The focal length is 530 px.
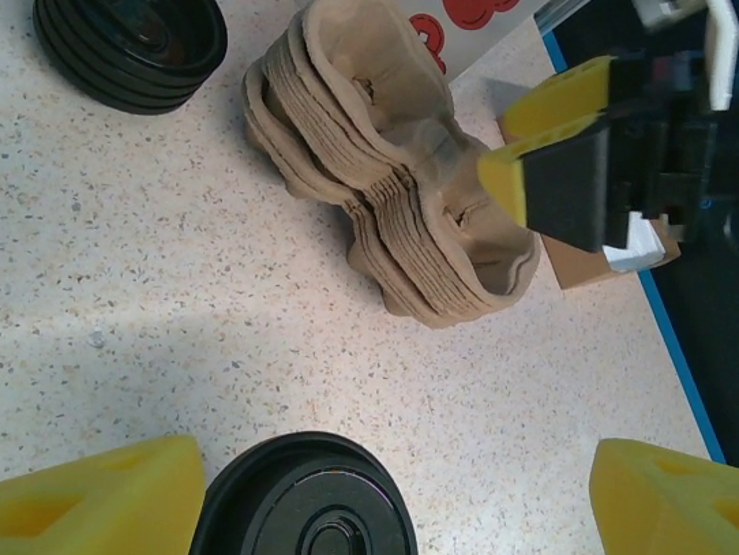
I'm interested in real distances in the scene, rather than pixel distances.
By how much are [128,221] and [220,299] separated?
0.065 m

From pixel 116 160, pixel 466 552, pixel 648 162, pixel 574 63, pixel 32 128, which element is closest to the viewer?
pixel 648 162

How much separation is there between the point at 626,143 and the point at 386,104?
0.183 metres

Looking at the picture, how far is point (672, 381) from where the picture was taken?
2.119ft

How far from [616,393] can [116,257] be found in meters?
0.494

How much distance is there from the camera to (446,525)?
35.7 cm

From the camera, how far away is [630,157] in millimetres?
213

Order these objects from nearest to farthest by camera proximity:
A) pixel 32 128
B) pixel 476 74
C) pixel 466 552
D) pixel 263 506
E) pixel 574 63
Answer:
pixel 263 506 < pixel 32 128 < pixel 466 552 < pixel 476 74 < pixel 574 63

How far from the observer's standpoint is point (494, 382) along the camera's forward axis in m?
0.437

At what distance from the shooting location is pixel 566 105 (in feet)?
0.935

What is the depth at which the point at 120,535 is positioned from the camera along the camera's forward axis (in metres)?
0.070

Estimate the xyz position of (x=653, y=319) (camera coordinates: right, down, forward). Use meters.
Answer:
(0.367, 0.055, 0.669)

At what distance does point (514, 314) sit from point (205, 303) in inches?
11.46

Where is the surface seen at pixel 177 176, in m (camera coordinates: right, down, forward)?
(-0.115, -0.061, 0.322)

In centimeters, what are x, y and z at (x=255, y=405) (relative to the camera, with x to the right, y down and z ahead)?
(-6.4, 7.2, 30.4)

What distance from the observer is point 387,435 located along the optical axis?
0.352 metres

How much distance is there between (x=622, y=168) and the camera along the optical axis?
0.712 ft

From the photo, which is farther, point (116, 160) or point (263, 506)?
point (116, 160)

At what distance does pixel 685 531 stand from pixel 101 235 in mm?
289

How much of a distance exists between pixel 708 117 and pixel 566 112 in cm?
9.5

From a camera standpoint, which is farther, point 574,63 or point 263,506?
point 574,63

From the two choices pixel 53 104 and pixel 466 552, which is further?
pixel 466 552

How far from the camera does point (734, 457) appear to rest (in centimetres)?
67.3
